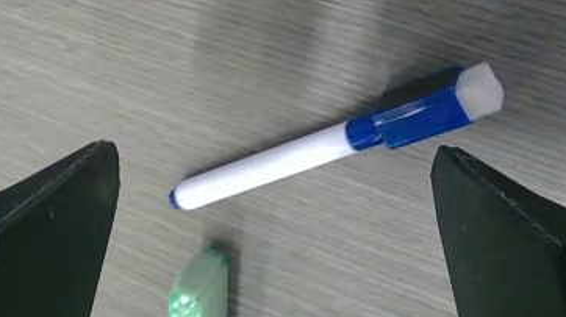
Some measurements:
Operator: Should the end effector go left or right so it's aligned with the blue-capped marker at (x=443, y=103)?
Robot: Looks like right.
